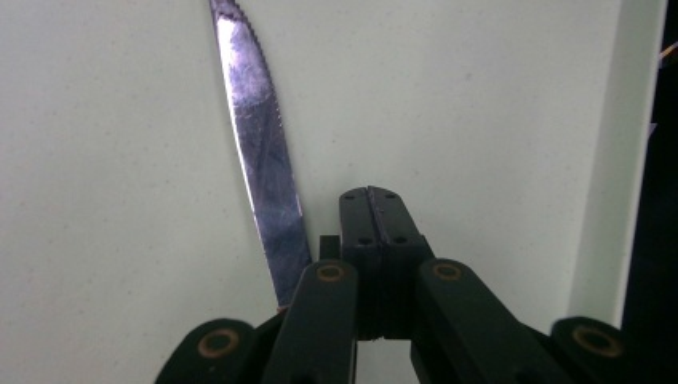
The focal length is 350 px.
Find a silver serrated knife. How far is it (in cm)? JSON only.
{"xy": [250, 92], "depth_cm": 11.9}
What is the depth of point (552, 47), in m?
0.146
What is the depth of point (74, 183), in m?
0.106
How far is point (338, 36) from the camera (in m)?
0.129
